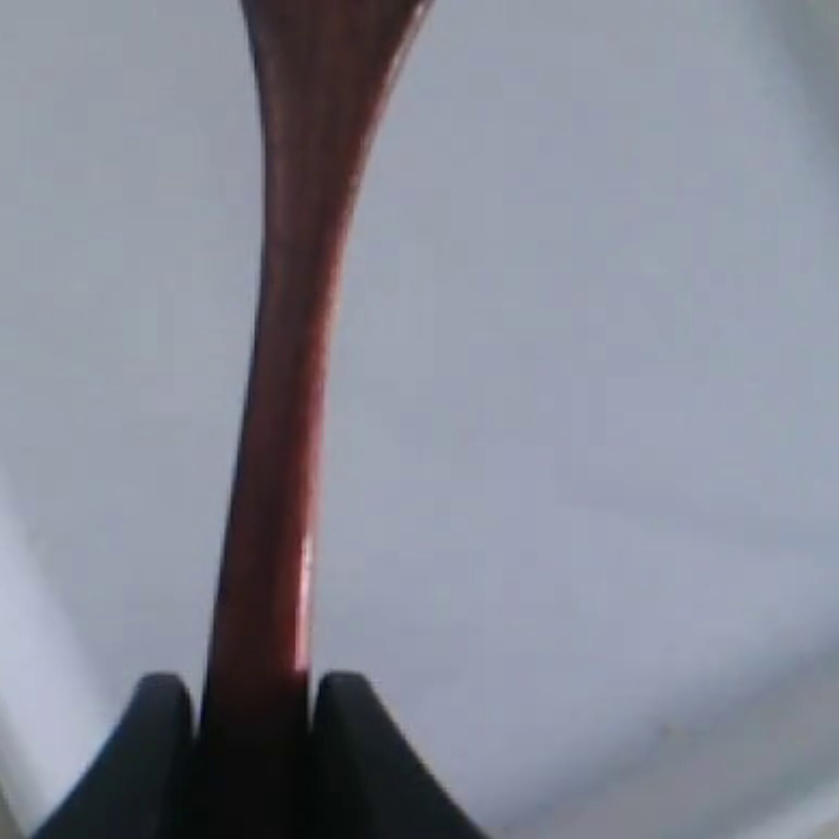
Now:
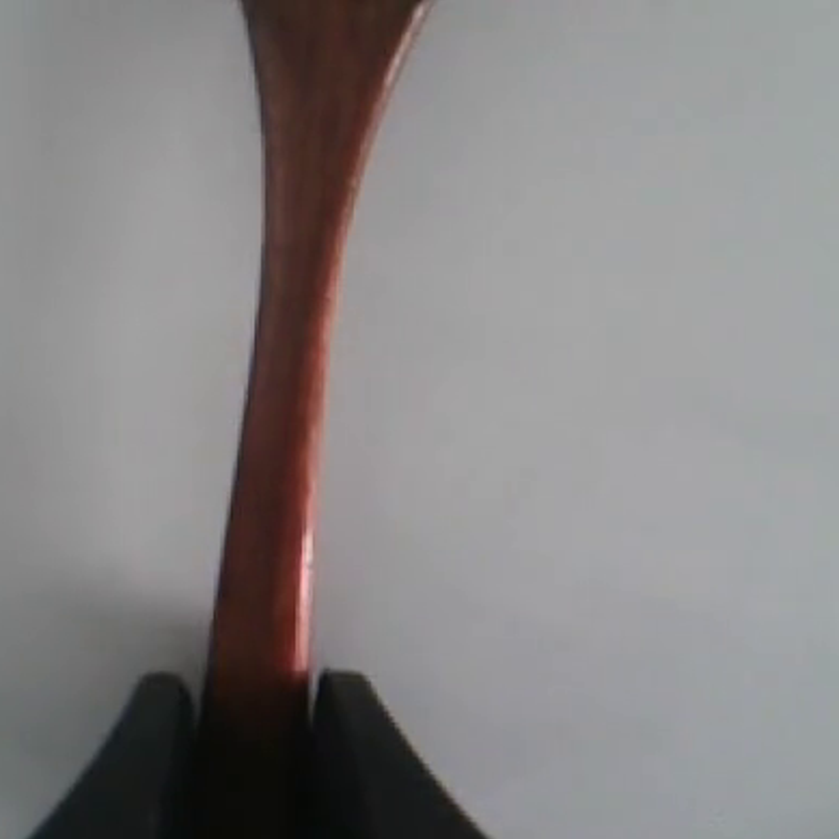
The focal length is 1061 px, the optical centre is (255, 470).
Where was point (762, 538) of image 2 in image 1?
[644, 475]
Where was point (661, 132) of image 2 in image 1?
[584, 197]
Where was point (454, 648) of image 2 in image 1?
[432, 540]
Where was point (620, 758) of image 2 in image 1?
[543, 625]
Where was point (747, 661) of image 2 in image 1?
[632, 560]
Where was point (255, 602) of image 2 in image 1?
moved
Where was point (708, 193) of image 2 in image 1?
[614, 239]
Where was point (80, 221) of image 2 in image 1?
[191, 224]
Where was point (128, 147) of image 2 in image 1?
[228, 177]
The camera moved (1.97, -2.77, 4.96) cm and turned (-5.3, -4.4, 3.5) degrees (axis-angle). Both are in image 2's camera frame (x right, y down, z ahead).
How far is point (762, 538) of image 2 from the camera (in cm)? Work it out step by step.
Match in image 1: (644, 475)
Lens distortion: small
Corrected for the turn = (644, 475) rotated by (5.3, 4.4, -3.5) degrees = (738, 348)
Disparity in y = 348 - 538 = -190 px
Pixels from centre = 348 - 470 = -122 px
Depth = (focal length · move down - pixels from centre · move ahead) / disparity = (1061 · (-2.77) - (-122) · 4.96) / (-190) = (-2938.97 - (-605.12)) / (-190) = -2333.85 / (-190) = 12.3 cm
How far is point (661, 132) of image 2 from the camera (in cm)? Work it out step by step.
Match in image 1: (584, 197)
Lens distortion: small
Corrected for the turn = (584, 197) rotated by (5.3, 4.4, -3.5) degrees = (666, 57)
Disparity in y = 57 - 132 = -75 px
Pixels from centre = 57 - 470 = -413 px
Depth = (focal length · move down - pixels from centre · move ahead) / disparity = (1061 · (-2.77) - (-413) · 4.96) / (-75) = (-2938.97 - (-2048.48)) / (-75) = -890.49 / (-75) = 11.9 cm
